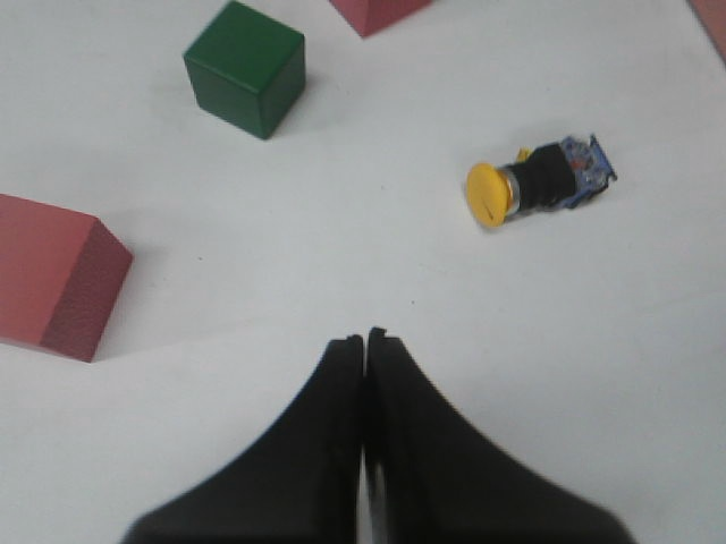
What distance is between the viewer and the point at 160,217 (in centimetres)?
30.7

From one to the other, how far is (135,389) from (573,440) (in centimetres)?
22.2

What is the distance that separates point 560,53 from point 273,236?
0.223 meters

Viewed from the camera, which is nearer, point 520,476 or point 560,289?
point 520,476

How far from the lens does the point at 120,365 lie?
279 millimetres

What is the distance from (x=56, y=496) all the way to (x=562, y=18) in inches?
15.85

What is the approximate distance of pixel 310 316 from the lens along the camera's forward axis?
29.6cm

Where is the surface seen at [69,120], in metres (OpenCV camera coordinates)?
(-0.169, -0.072, 0.321)

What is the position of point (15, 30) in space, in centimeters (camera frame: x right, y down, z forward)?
(-21.1, -13.1, 33.9)

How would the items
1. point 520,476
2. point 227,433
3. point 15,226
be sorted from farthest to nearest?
point 227,433
point 15,226
point 520,476

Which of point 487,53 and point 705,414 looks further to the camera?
point 487,53

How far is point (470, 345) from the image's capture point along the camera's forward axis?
11.81 inches

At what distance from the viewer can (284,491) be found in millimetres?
63

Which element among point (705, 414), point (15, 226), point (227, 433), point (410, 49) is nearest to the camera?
point (15, 226)

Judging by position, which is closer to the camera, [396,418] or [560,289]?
[396,418]

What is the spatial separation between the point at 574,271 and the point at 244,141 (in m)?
0.205

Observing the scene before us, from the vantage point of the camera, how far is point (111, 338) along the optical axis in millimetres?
283

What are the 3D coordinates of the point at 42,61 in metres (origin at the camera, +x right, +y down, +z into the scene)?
(-0.191, -0.110, 0.333)

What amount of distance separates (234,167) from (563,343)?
209mm

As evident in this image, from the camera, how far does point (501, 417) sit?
11.38 inches

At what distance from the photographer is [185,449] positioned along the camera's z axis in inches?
10.61

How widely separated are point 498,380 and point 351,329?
83 millimetres

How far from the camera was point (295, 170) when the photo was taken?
32.4 centimetres
